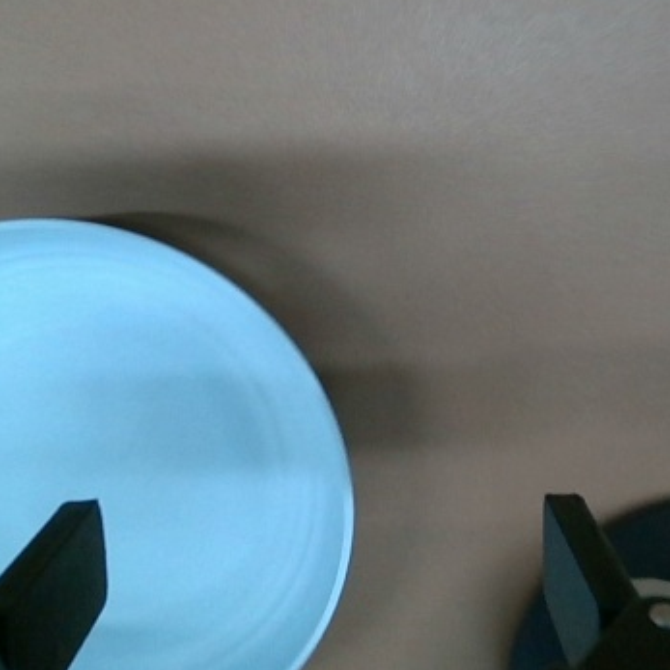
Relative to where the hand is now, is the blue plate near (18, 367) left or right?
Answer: left
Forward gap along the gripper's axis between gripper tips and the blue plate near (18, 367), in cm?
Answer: 10.1 cm
